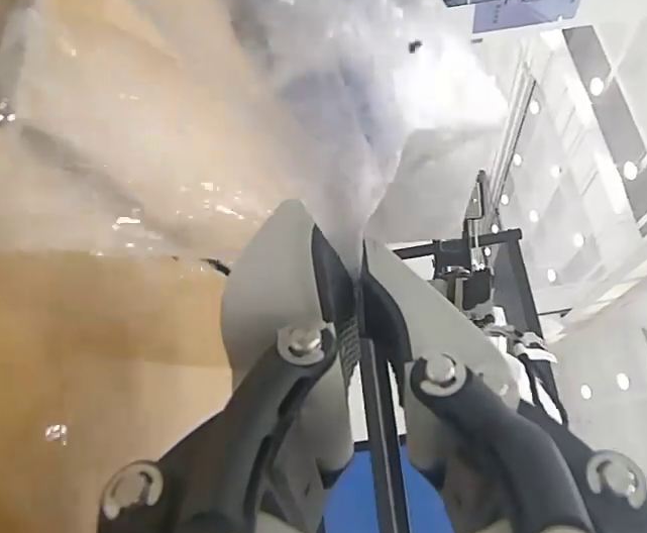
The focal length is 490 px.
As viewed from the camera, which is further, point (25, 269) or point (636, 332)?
point (636, 332)

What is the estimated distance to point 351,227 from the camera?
11.3 centimetres

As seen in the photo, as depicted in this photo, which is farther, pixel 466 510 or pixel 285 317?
pixel 285 317

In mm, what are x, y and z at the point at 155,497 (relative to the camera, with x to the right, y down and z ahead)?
(-24, 33, 74)

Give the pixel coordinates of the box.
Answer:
[75, 386]

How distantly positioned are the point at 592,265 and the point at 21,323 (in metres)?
6.060

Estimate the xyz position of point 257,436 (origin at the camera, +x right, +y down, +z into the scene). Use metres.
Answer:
(-0.010, 0.026, 0.078)

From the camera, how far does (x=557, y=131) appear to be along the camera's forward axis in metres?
5.181

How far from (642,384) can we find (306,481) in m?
6.281

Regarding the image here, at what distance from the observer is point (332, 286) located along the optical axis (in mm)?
109

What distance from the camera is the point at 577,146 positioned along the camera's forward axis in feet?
16.845

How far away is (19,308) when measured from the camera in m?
0.095

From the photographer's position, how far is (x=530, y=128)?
524.8 centimetres

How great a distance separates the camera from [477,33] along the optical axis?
3711 mm

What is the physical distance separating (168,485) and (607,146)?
5.740 m

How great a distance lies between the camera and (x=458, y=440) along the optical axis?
7.8cm

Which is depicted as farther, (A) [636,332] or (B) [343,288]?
(A) [636,332]

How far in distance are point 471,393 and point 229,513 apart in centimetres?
4.1
